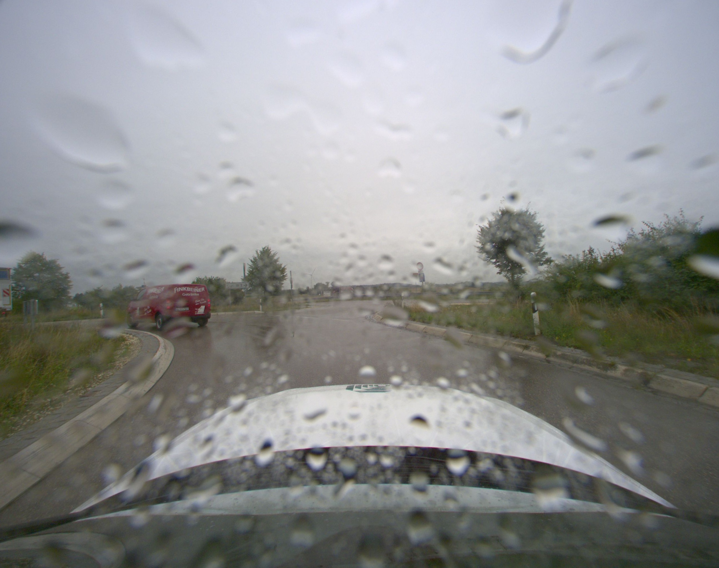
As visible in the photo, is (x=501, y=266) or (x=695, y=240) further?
(x=501, y=266)

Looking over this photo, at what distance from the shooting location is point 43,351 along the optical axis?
557 centimetres

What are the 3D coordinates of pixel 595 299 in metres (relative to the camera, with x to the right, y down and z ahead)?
(8.63, 0.62, 10.04)

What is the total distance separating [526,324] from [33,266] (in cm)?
3779

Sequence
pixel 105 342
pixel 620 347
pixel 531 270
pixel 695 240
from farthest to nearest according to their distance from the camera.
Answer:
1. pixel 531 270
2. pixel 695 240
3. pixel 105 342
4. pixel 620 347

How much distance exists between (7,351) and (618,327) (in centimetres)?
1382

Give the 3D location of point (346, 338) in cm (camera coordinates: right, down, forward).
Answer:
(-54, 163, 794)

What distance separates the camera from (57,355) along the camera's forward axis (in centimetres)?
579

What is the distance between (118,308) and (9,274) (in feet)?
40.7

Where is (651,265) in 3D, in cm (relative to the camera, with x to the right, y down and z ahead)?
(885, -52, 829)

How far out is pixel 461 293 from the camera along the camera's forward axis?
29057 millimetres

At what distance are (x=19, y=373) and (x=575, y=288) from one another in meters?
14.8

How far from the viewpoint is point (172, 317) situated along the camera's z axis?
10.7 metres

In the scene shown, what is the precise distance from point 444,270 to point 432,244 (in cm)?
206

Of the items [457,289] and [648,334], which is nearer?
[648,334]

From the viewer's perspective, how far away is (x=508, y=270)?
15.5m

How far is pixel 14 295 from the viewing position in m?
15.7

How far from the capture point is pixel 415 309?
1382 cm

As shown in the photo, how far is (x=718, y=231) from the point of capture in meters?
9.74

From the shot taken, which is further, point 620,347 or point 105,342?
point 105,342

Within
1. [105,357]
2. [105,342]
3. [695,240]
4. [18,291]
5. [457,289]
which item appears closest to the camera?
[105,357]

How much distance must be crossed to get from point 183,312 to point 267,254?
59.3 ft

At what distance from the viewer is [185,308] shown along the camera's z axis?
11113 millimetres
